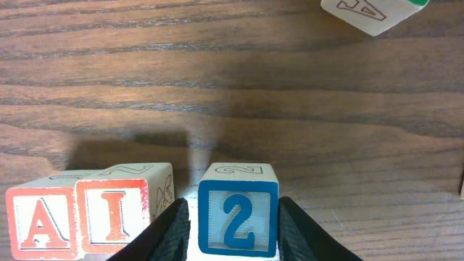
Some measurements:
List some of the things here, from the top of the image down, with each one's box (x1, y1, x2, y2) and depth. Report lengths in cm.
- red letter block: [76, 163, 174, 254], 9.0 cm
- red letter block: [6, 170, 95, 260], 9.2 cm

